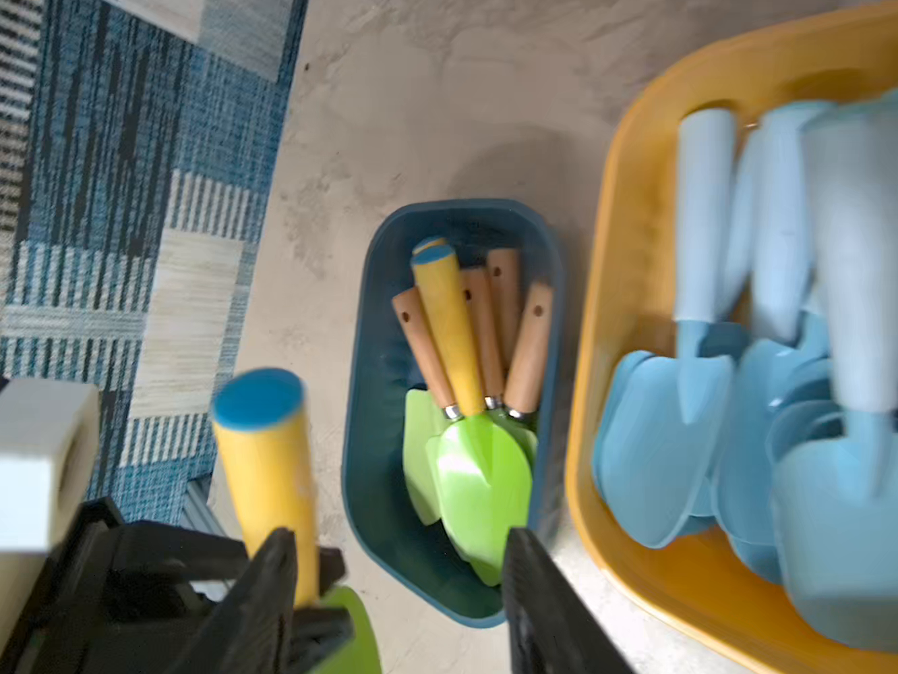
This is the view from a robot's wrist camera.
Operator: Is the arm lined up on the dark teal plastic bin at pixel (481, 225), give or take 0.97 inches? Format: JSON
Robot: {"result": false}
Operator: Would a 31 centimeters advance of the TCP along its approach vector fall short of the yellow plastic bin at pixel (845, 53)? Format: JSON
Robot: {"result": false}
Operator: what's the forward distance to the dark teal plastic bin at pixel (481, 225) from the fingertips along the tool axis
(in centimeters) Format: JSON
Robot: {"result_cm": 25.0}
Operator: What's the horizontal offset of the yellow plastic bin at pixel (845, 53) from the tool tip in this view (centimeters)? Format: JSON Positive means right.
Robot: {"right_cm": 18.4}
